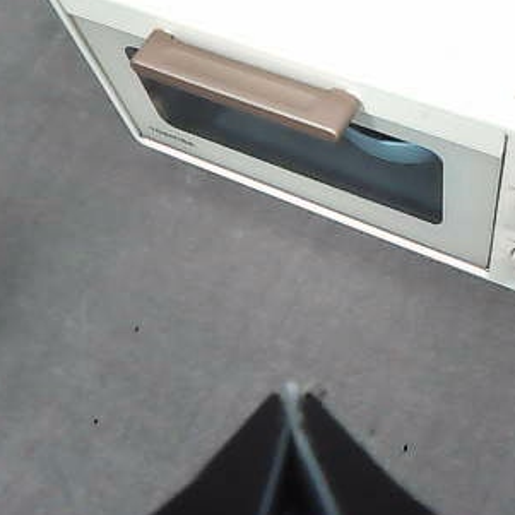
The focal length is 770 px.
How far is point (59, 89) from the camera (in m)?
0.681
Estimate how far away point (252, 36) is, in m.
0.411
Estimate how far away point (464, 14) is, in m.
0.395
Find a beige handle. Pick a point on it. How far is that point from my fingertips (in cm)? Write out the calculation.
Where the fingertips would meet: at (293, 411), depth ≈ 13.4 cm
Beige handle: at (320, 112), depth ≈ 40.0 cm
Forward = object depth - fingertip depth = 40.0 - 13.4 = 26.6 cm
Right of the fingertips ≈ 1.4 cm
Down from the fingertips ≈ -10.4 cm
Total distance = √(forward² + right² + down²) = √(26.6² + 1.4² + (-10.4)²) = 28.6 cm
